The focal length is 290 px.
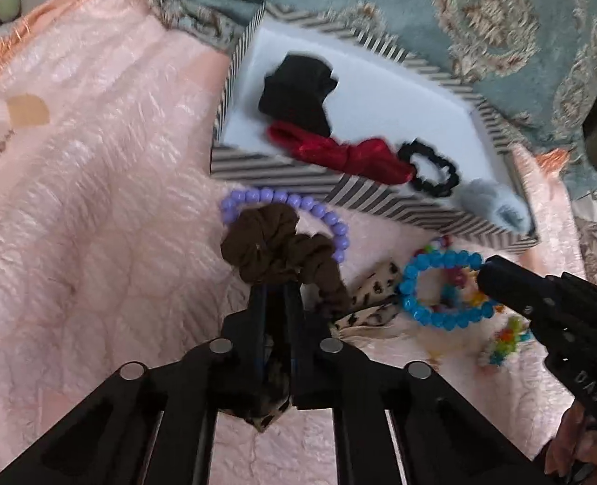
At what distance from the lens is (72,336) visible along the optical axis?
10.2cm

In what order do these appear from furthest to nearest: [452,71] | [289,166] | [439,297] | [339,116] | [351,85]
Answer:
[452,71] → [351,85] → [339,116] → [439,297] → [289,166]

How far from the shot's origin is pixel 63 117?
15.0 cm

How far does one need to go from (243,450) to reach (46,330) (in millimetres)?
112

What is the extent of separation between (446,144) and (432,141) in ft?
0.088

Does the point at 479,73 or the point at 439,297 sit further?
the point at 479,73

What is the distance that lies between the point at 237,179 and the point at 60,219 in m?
0.107

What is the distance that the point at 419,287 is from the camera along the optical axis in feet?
0.624

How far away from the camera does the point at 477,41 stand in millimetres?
281

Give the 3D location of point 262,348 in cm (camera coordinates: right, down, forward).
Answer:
(-1.0, 3.2, 8.0)

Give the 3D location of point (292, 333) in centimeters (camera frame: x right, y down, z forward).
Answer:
(-0.1, 2.9, 8.7)

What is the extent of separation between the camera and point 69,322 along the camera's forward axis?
0.103 meters

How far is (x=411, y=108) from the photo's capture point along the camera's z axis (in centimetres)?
28.1

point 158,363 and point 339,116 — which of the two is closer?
point 158,363

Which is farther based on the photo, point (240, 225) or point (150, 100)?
point (150, 100)

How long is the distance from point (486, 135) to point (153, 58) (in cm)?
40.5

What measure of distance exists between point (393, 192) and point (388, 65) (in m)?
0.229

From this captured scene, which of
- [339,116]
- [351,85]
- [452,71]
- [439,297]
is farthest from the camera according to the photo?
[452,71]

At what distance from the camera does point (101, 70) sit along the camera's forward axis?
6.90 inches

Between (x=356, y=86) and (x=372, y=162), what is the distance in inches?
4.70

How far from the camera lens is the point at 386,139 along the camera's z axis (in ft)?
0.790

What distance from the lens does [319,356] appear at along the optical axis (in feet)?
0.256

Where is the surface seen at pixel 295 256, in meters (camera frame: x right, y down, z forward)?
(-0.001, 0.006, 0.134)
